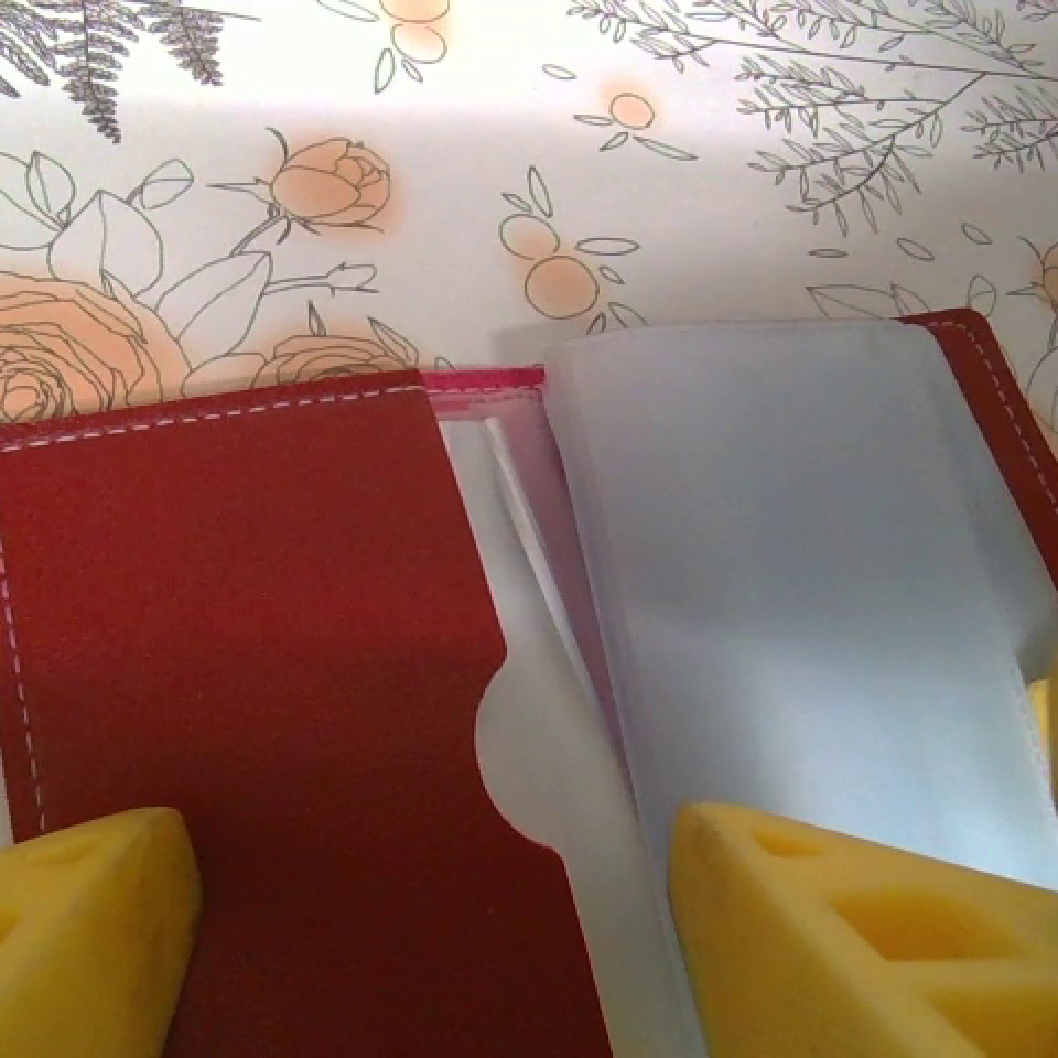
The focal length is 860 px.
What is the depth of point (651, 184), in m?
0.147
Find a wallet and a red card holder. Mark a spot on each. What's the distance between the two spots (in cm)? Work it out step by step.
Wallet: at (805, 541), depth ~ 11.6 cm
Red card holder: at (241, 627), depth ~ 10.3 cm
Gap in the image plane ~ 7.4 cm
Depth gap = 11.6 - 10.3 = 1.3 cm
Straight-line distance = sqrt(gap in the image plane**2 + depth gap**2) = sqrt(7.4**2 + 1.3**2) = 7.5 cm
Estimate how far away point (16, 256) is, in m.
0.118
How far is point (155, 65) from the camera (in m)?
0.134
